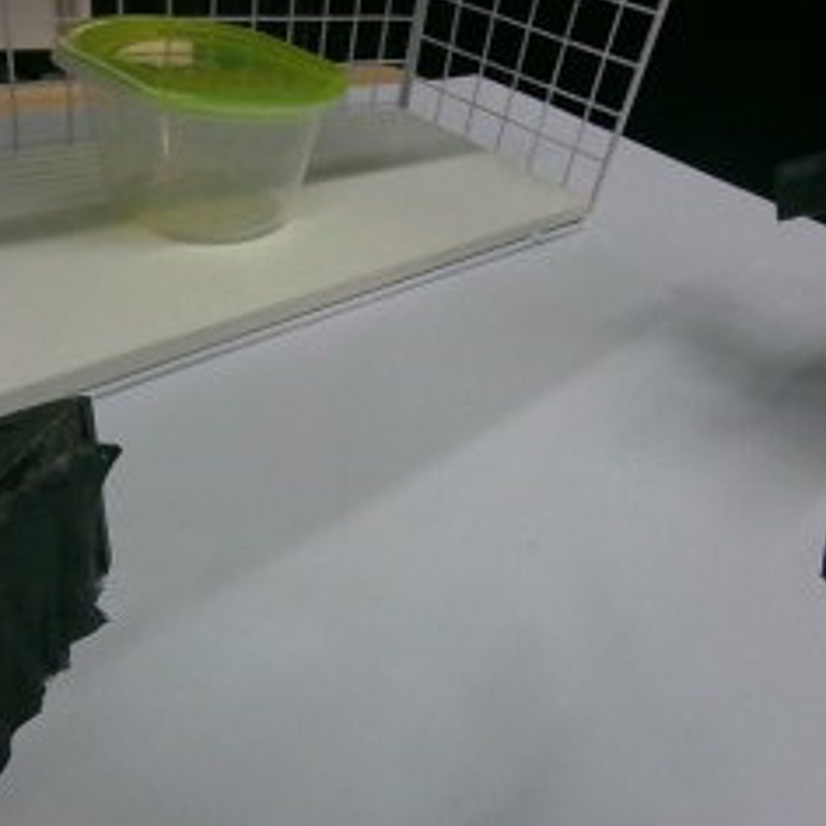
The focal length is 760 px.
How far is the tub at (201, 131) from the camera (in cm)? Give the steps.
Real size: about 8.7 cm
Opposite edges: (82, 84), (304, 170)
Apparent size = sqrt((304 - 82)^2 + (170 - 84)^2) = 238 px
Distance = focal length * real size / apparent size = 760 * 8.7 / 238 = 27.8 cm
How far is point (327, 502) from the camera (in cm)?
22.8
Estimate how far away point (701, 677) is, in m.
0.204
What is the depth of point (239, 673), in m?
0.178
